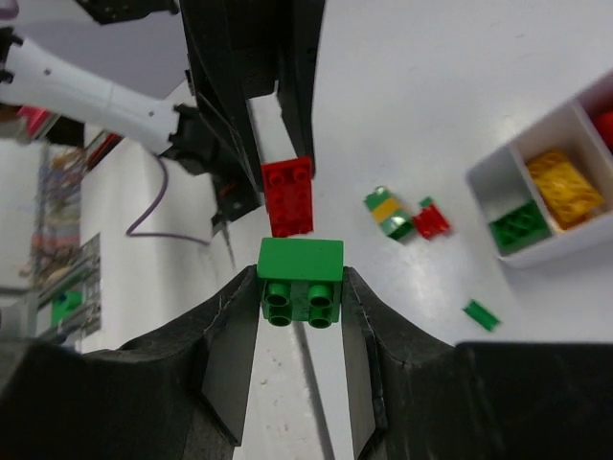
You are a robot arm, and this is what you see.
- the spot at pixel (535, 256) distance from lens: 333 millimeters
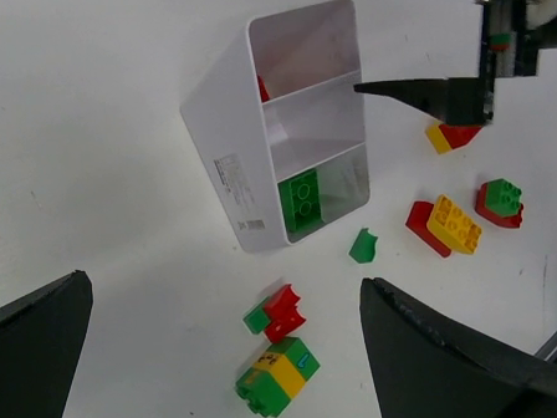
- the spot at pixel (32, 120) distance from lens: 348 millimeters
